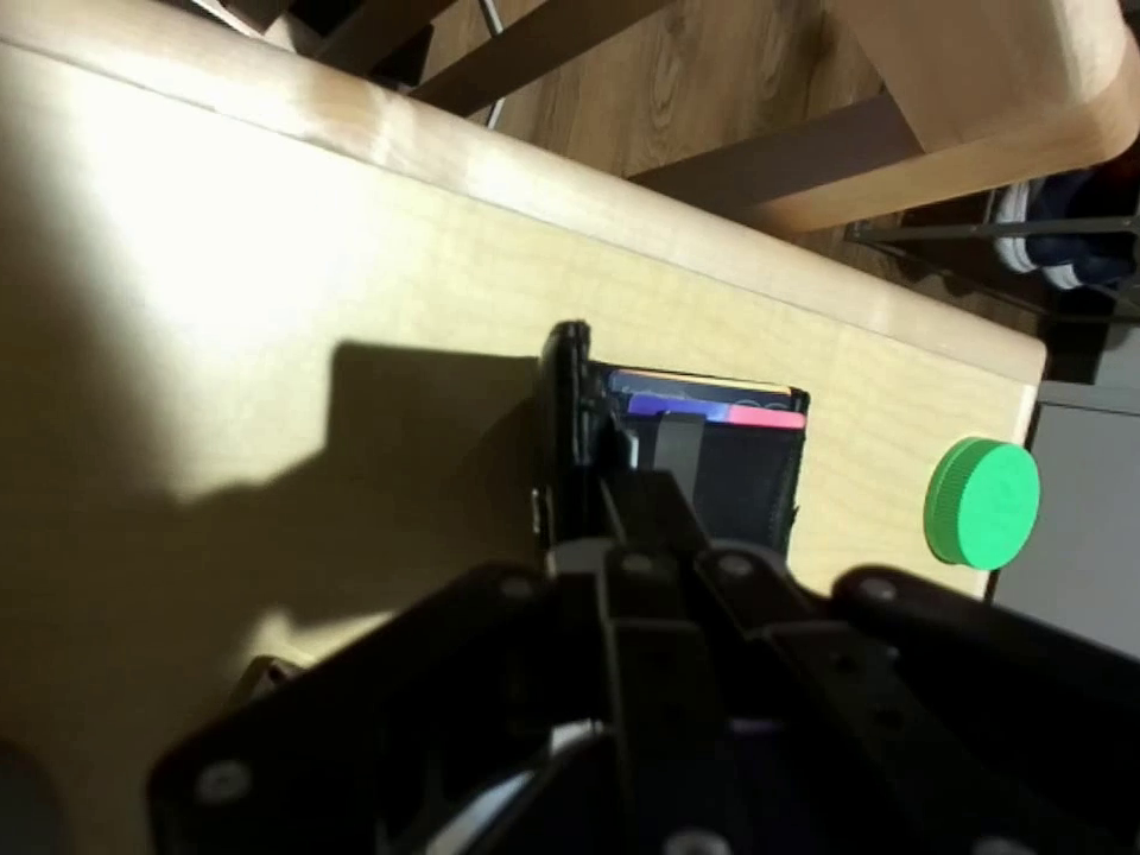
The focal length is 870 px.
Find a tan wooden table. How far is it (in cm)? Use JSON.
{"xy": [444, 273], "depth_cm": 26.8}
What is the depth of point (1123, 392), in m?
1.755
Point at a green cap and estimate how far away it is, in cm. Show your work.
Pixel: (985, 505)
Endpoints: (967, 567), (996, 441)
Size in the image = √((996 - 967)² + (567 - 441)²) = 129 px
Actual size ≈ 6.0 cm
Depth = focal length × actual size / size in the image = 870 × 6.0 / 129 = 40.5 cm
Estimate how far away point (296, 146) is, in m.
0.240
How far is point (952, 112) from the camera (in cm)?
27.6
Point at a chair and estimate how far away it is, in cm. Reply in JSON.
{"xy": [1014, 95], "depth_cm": 26.0}
